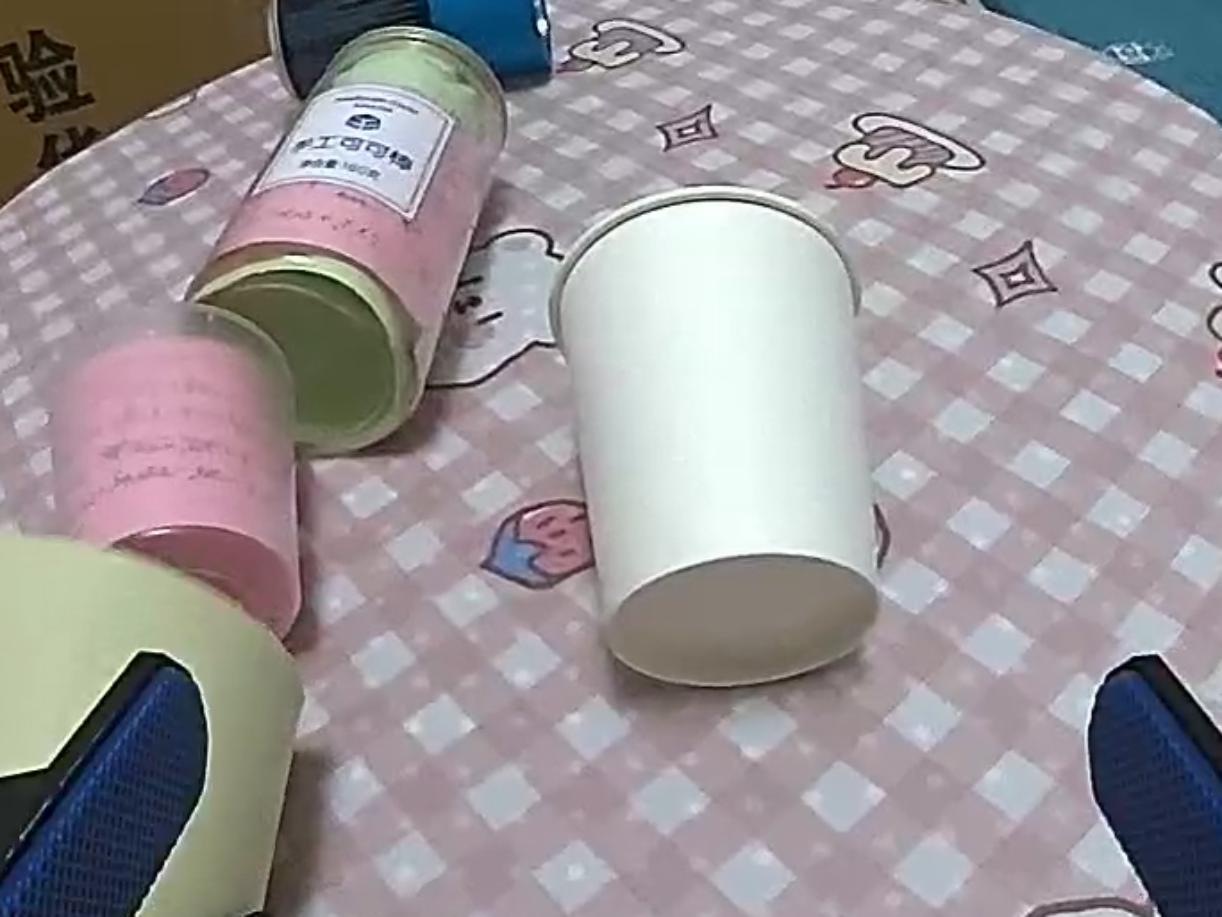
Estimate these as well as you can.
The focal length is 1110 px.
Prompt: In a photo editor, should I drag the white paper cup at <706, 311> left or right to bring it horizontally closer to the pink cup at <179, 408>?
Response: Left.

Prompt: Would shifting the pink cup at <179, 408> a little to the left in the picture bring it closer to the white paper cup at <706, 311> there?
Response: No.

